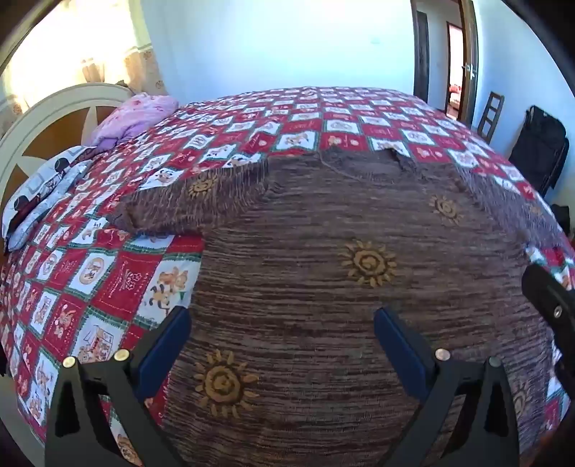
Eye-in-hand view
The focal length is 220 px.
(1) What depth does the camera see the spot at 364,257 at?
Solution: Approx. 19.5 cm
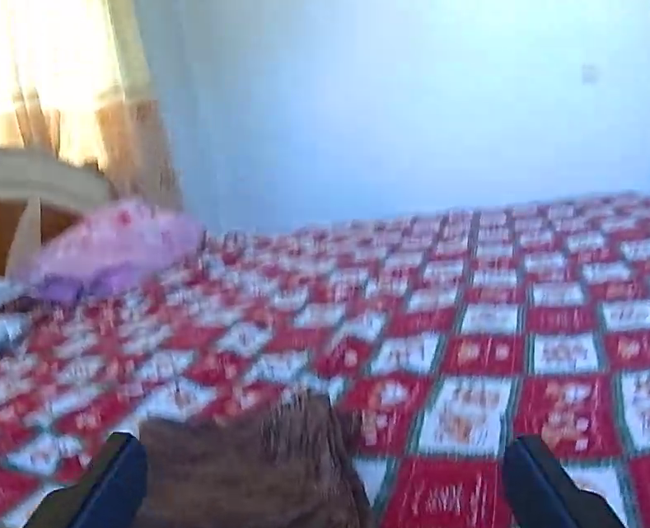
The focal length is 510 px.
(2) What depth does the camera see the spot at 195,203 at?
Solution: Approx. 261.1 cm
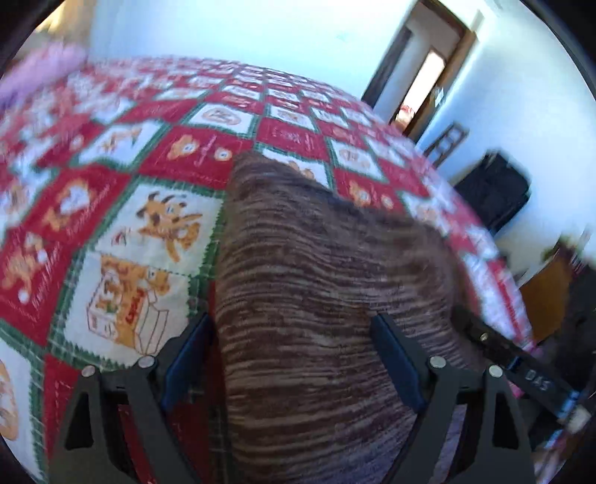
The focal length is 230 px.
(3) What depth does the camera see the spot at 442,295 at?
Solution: Approx. 13.6 cm
